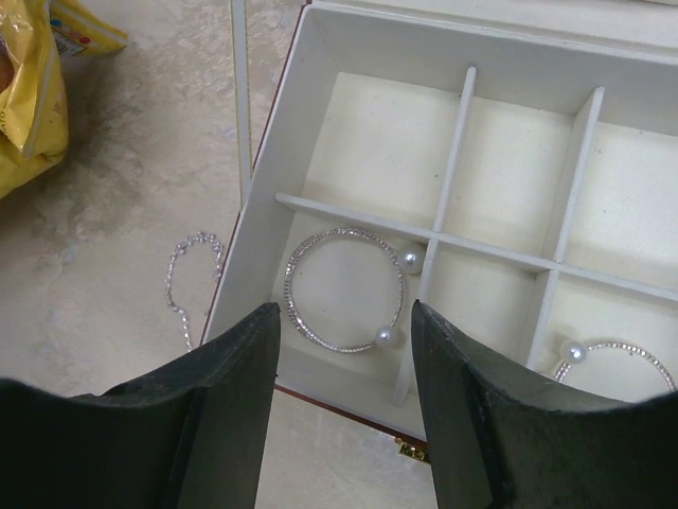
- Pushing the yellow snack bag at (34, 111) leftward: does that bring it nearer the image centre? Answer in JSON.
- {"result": "no"}
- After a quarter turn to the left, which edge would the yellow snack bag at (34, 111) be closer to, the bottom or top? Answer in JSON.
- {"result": "bottom"}
